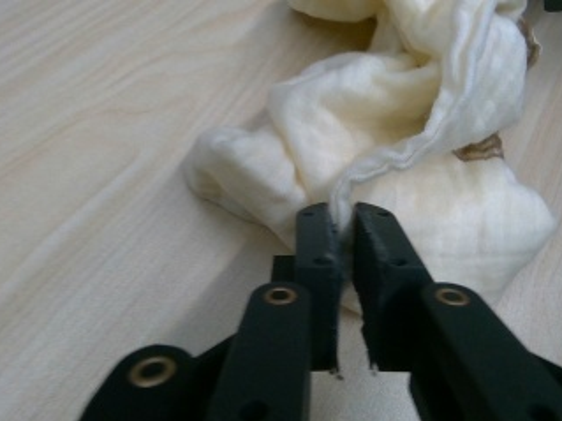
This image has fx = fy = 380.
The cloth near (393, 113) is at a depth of 11 cm.
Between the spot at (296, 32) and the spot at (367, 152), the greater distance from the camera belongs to the spot at (296, 32).
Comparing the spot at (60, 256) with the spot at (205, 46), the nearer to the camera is the spot at (60, 256).
